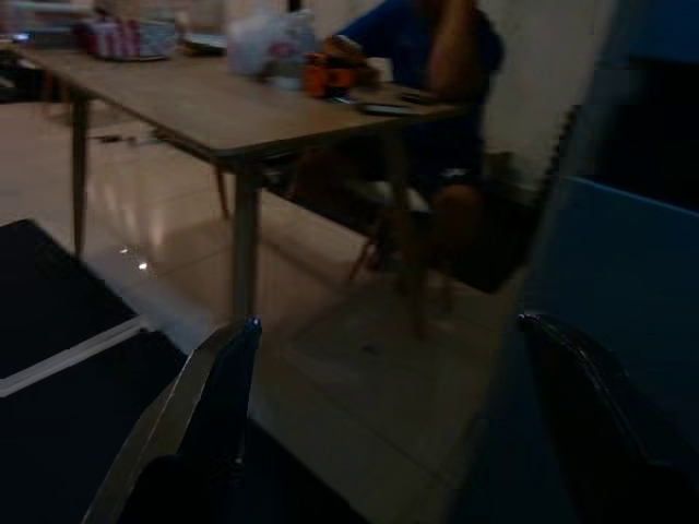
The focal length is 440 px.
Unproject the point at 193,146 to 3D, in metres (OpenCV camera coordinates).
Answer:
(-0.230, -0.164, 0.659)

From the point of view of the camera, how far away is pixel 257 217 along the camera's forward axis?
843 millimetres

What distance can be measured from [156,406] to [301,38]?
46.81 inches

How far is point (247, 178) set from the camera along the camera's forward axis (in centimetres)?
80.6

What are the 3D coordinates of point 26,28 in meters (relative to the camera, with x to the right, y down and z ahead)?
(-0.881, -0.626, 1.220)

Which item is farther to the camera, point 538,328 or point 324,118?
point 324,118

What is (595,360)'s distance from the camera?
8.3 centimetres

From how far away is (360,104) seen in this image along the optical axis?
0.892 m

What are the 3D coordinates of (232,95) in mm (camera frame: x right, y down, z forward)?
(-238, -331, 906)

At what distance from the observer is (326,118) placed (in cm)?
82.0

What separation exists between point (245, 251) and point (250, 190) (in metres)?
0.117

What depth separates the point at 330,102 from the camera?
36.57 inches

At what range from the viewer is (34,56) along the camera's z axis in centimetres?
113.0

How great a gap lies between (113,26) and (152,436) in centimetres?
134.8

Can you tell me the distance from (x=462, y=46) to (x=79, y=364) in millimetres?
1269

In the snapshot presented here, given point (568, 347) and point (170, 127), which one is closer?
point (568, 347)

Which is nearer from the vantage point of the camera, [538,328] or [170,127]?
[538,328]

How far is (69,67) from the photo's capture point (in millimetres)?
1016

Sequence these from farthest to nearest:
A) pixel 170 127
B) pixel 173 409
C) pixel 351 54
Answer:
pixel 351 54 → pixel 170 127 → pixel 173 409

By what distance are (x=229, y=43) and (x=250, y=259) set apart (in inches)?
23.79

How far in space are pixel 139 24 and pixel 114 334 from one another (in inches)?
34.29

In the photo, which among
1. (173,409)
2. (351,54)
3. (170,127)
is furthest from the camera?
(351,54)

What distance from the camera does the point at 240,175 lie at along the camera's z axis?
0.803 m
